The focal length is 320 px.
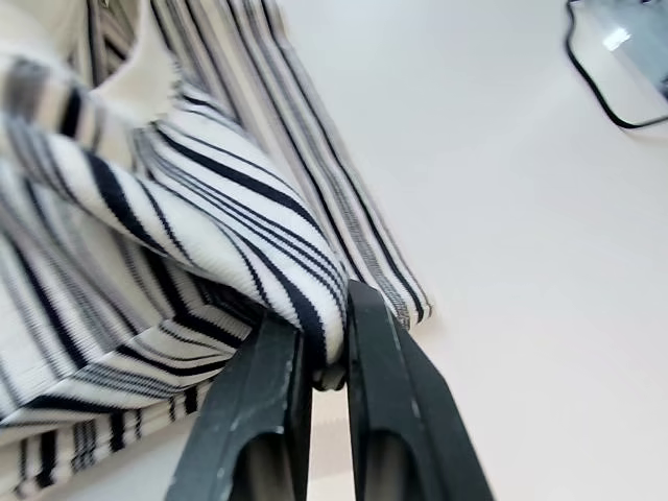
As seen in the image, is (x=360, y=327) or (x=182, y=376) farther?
(x=182, y=376)

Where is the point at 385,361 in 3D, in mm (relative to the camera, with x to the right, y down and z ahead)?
(10, 18, 61)

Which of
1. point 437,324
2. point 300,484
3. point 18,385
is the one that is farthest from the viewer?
point 437,324

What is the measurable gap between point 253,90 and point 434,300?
0.471 ft

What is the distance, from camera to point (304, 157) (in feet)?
0.54

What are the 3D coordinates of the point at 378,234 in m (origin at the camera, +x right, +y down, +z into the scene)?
(0.024, -0.018, 0.163)

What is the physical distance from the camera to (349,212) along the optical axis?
16.2 cm

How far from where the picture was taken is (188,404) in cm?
11.2

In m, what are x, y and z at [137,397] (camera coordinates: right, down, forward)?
(-0.064, 0.043, 0.105)

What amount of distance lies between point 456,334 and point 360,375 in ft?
0.37

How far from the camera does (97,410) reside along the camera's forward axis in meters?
0.10

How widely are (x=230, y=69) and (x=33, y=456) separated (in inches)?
7.15

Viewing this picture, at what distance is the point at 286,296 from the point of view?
0.222 ft

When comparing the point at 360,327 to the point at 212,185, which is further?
the point at 212,185

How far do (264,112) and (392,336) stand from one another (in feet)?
0.49

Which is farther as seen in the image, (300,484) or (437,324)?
(437,324)

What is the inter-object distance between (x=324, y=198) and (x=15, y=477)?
6.19 inches

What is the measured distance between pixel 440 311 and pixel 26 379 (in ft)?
0.53

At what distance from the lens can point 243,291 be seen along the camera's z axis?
0.235 feet

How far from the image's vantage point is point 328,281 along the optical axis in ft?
0.24

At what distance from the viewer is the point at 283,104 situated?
17.2 cm

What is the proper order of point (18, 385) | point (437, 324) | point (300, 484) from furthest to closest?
point (437, 324), point (18, 385), point (300, 484)

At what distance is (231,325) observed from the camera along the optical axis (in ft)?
0.33
